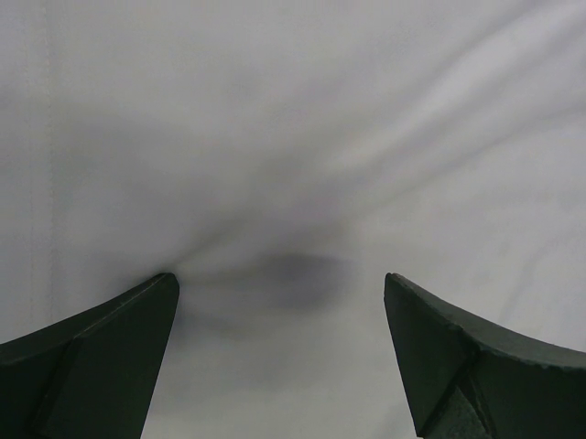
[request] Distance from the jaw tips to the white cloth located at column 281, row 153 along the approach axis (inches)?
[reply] 1.8 in
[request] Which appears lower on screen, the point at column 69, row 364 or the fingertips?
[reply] the point at column 69, row 364
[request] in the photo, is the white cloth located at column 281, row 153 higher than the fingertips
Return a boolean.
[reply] true
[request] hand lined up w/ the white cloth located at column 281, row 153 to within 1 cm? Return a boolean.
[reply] false
